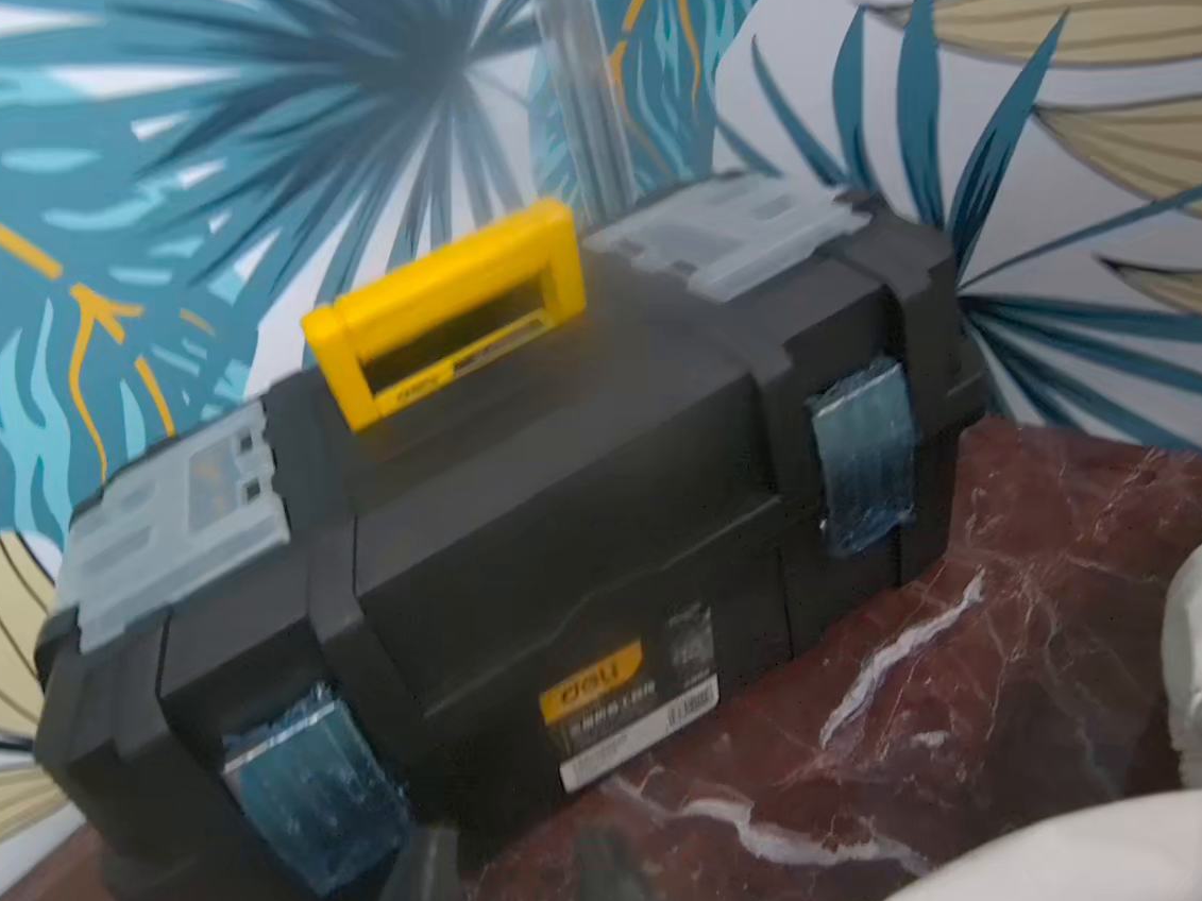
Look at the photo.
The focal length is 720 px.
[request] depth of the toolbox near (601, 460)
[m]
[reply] It's about 0.269m away.
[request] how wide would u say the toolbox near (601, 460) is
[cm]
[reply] I'd estimate 23.8cm.
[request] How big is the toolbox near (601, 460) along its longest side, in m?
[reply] I'd say 0.390m.
